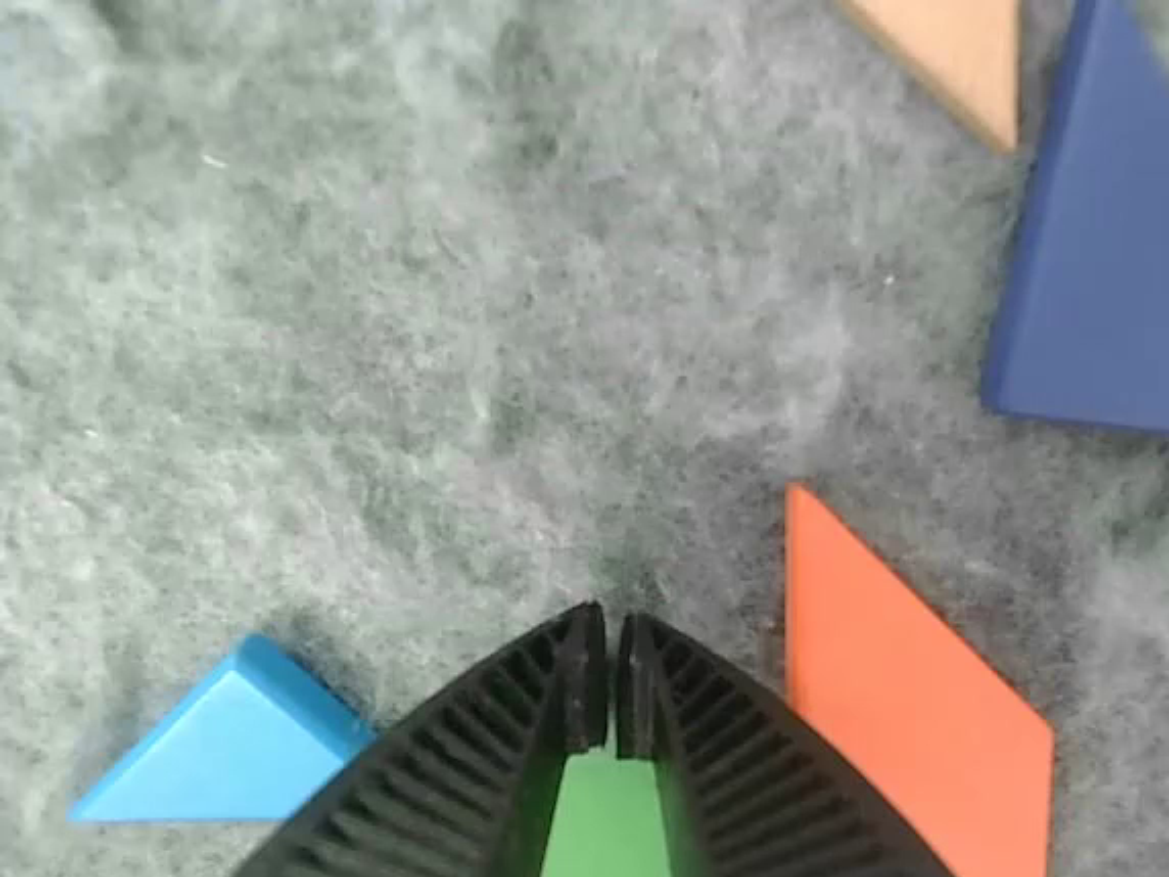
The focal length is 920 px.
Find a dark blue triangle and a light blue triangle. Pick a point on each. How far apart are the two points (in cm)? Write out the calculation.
Dark blue triangle: at (1155, 287), depth ~ 10.8 cm
Light blue triangle: at (215, 743), depth ~ 12.1 cm
Gap in the image plane ~ 12.9 cm
Depth gap = 12.1 - 10.8 = 1.3 cm
Straight-line distance = sqrt(gap in the image plane**2 + depth gap**2) = sqrt(12.9**2 + 1.3**2) = 13.0 cm
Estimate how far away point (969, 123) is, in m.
0.11
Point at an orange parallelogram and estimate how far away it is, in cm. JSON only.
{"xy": [910, 716], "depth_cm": 11.9}
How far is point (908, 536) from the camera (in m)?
0.12
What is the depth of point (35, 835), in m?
0.14
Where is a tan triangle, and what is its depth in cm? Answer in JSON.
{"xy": [951, 50], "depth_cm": 10.0}
